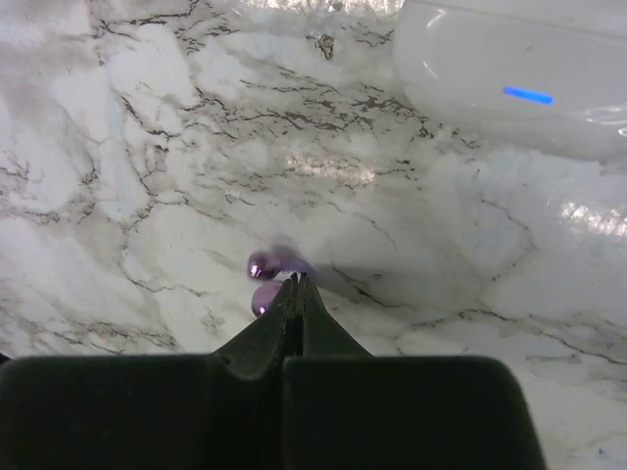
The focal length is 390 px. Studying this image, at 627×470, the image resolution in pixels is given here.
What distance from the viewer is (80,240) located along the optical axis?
21.4 cm

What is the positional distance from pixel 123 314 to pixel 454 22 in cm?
22.5

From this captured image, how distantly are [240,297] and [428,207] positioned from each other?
9.8 cm

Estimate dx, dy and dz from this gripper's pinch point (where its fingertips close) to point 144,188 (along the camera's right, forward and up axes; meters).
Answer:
(-0.073, 0.027, 0.042)

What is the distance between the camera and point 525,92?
8.1 centimetres

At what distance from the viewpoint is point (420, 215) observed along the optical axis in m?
0.128

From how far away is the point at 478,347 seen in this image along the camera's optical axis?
13.9cm

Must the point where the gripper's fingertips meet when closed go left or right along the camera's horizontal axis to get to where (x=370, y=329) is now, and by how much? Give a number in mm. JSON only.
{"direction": "right", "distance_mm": 28}

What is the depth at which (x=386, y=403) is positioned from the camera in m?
0.031

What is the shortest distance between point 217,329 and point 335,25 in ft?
0.490

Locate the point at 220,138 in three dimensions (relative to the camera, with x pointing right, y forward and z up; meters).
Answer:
(-0.037, 0.148, 0.038)

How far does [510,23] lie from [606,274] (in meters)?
0.079

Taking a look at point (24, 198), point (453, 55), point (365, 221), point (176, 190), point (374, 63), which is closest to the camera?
point (453, 55)

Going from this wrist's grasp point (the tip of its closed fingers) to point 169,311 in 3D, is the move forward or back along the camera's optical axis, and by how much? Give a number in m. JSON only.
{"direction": "forward", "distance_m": 0.059}

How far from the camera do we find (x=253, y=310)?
18.0 centimetres

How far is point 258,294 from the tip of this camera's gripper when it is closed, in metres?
0.032

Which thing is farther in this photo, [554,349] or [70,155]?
[70,155]

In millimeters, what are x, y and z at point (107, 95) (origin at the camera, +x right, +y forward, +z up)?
(-89, 162, 60)

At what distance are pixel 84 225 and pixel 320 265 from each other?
13.9cm

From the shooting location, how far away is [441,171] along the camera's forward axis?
11.9 cm

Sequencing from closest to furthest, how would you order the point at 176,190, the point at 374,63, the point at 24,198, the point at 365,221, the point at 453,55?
the point at 453,55, the point at 374,63, the point at 365,221, the point at 176,190, the point at 24,198

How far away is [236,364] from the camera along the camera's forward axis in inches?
2.82

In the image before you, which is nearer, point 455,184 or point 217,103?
point 455,184

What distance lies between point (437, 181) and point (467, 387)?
97mm

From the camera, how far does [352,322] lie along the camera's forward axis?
159 millimetres

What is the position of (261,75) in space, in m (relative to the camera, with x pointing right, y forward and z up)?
(-0.019, 0.130, 0.055)
